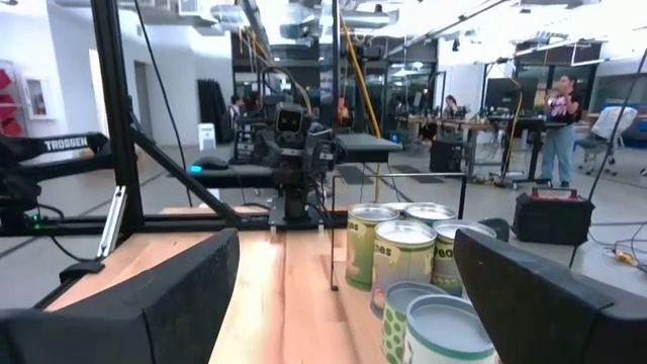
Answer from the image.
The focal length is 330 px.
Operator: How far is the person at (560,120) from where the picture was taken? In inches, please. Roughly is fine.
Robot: 143
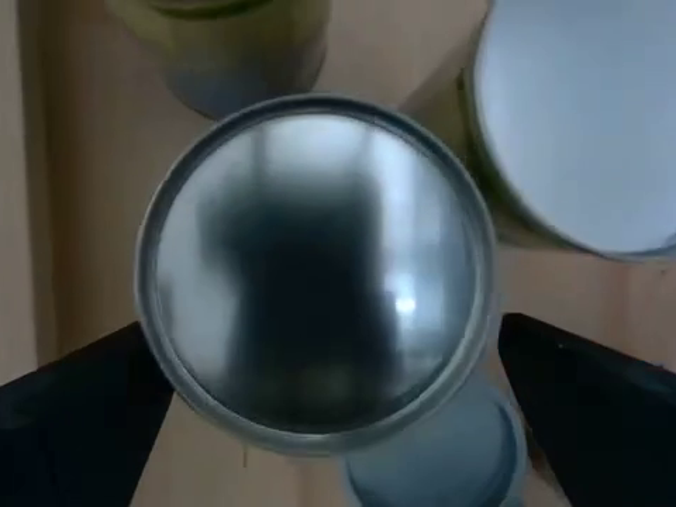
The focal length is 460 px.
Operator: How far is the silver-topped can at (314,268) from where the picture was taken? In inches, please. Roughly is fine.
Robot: 3
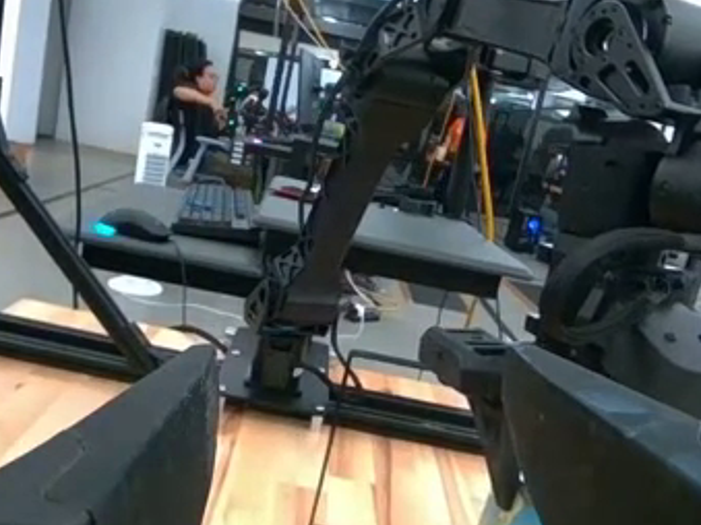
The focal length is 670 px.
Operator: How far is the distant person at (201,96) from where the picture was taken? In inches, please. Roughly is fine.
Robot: 187
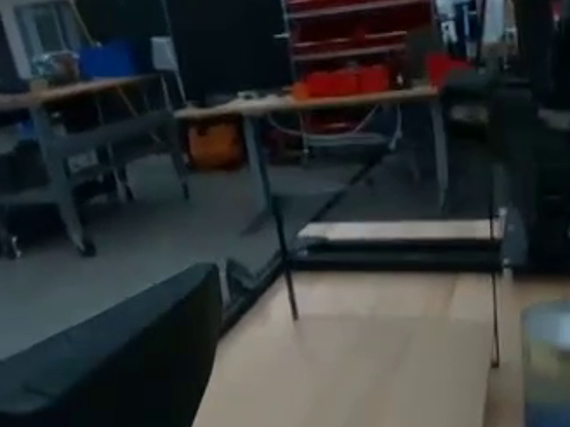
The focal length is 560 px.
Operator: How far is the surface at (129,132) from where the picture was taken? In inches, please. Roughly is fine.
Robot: 178
